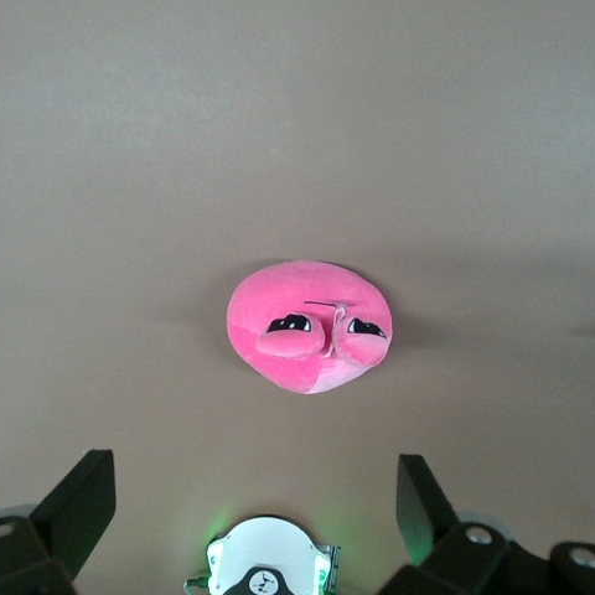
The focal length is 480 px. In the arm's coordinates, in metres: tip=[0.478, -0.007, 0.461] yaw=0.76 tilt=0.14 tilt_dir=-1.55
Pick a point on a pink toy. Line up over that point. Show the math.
Pink toy: pixel (309, 322)
Where the gripper would land: (307, 301)
Offset right in the picture: about 0.004 m
Offset up in the picture: about -0.013 m
Picture right, in the arm's axes = (cos(yaw), sin(yaw)) = (cos(0.76), sin(0.76)) = (0.725, 0.689)
Picture up, in the arm's axes = (-sin(yaw), cos(yaw)) = (-0.689, 0.725)
Move = offset right * picture right + offset up * picture up = 0.004 * (0.725, 0.689) + (-0.013) * (-0.689, 0.725) = (0.012, -0.007) m
New position = tip + move = (0.478, -0.007) + (0.012, -0.007) = (0.490, -0.014) m
Distance to move = sqrt(0.012^2 + (-0.007)^2) = 0.014 m
Lined up before the move (within 0.02 m)? 0.014 < 0.02, so yes
